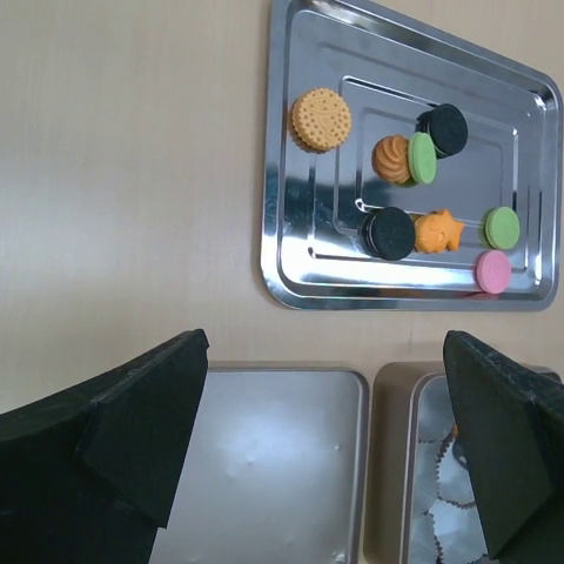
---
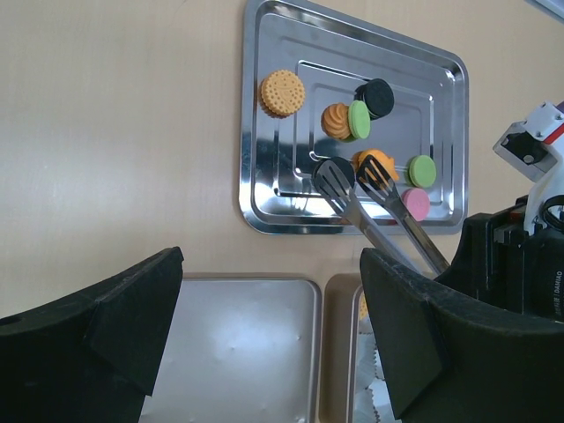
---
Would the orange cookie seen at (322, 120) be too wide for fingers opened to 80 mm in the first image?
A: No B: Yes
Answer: A
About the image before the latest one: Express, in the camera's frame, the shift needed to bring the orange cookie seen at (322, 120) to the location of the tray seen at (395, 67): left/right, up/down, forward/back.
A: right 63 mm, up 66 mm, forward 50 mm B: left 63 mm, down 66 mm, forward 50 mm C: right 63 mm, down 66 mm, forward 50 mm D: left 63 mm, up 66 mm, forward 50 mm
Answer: A
